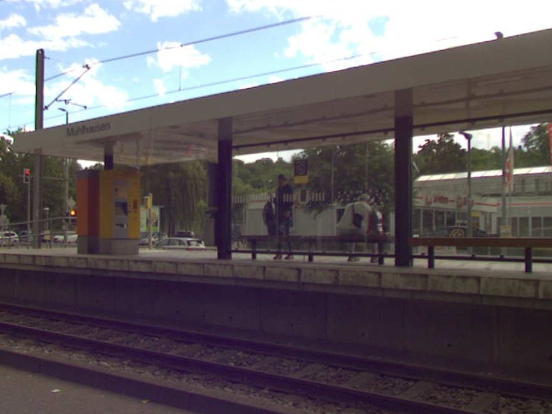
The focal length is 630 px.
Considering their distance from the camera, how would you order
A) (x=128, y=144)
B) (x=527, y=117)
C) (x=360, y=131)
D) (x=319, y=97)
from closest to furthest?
(x=319, y=97)
(x=527, y=117)
(x=360, y=131)
(x=128, y=144)

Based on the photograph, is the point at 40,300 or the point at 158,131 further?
the point at 40,300

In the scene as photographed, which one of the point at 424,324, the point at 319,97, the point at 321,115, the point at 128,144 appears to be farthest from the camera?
the point at 128,144

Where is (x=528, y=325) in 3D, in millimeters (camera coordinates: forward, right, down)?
(7886, 2916, 1348)

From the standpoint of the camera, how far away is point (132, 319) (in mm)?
11520

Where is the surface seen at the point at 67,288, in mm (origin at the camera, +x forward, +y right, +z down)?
(13063, -4473, 1687)

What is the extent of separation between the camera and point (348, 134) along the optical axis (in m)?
12.1

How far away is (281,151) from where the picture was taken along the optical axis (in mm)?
14347

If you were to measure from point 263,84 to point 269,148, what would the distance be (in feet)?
14.0

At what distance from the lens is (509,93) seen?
913cm

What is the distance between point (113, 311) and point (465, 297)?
7.05 metres

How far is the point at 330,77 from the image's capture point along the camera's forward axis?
9.18m

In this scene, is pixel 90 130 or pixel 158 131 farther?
pixel 90 130

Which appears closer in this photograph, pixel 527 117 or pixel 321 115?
pixel 321 115

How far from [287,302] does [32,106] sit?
13.5 meters

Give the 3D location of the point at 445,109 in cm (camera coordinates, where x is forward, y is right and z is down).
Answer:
(1000, 250, -143)

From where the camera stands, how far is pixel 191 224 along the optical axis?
77150 millimetres

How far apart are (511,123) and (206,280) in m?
5.94

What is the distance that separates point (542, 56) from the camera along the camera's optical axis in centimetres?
761

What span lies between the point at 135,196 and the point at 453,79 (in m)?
8.69

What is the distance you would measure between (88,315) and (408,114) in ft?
22.8

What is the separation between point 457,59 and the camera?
8.17 metres

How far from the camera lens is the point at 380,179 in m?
31.9
